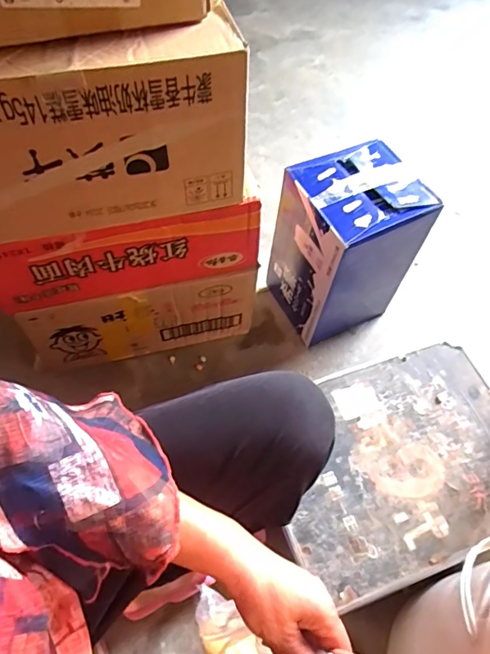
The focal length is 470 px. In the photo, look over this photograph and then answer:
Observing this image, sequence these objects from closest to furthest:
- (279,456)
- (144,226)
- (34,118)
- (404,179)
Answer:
1. (279,456)
2. (34,118)
3. (144,226)
4. (404,179)

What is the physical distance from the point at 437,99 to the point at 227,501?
126.9 cm

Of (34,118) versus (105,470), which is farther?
(34,118)

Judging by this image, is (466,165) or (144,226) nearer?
(144,226)

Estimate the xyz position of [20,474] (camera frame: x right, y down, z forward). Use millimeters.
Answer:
(-144, 95, 304)

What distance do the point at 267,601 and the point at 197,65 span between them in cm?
48.2

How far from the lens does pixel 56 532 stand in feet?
1.07

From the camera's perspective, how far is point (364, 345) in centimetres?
92.2

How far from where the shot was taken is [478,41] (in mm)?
1583

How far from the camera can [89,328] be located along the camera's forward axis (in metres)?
0.77

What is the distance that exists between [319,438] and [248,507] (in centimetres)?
8.8

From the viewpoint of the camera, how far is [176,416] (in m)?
0.41

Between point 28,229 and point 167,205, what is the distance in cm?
17.1

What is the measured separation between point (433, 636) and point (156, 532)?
0.46 meters

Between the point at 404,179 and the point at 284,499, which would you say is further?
the point at 404,179

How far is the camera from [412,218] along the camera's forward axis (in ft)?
2.27

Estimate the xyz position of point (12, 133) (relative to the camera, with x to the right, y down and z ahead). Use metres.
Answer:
(-0.234, -0.195, 0.476)

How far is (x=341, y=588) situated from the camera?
0.62 metres

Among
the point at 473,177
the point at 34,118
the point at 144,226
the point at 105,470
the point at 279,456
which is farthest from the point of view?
the point at 473,177

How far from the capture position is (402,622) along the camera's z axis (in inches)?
25.51

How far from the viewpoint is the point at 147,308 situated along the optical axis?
76.9cm

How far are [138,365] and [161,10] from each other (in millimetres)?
594

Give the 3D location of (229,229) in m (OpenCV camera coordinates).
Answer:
(-0.023, -0.138, 0.671)
